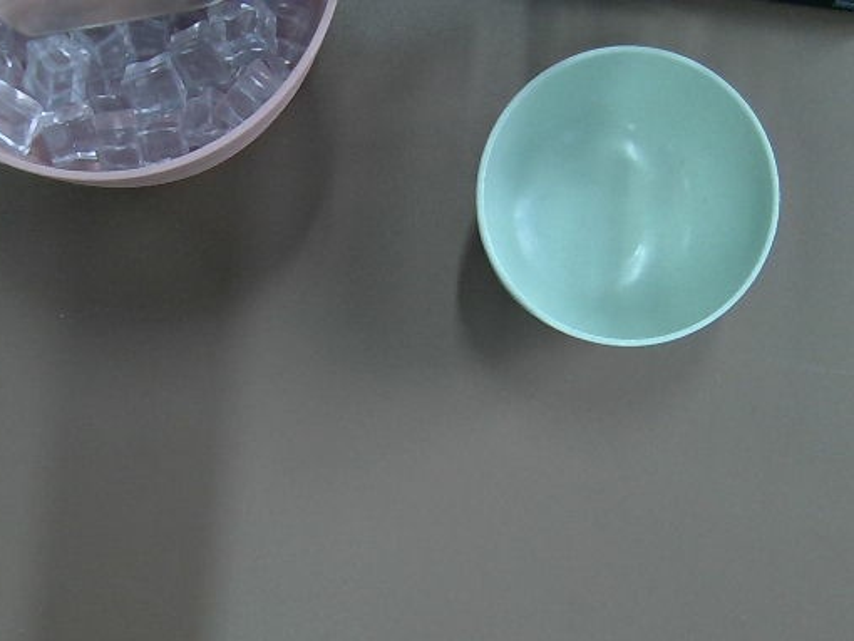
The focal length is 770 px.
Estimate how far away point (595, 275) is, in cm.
39.8
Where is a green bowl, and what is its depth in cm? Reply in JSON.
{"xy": [630, 196], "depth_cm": 39.7}
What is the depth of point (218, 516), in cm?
40.5
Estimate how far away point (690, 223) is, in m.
0.385
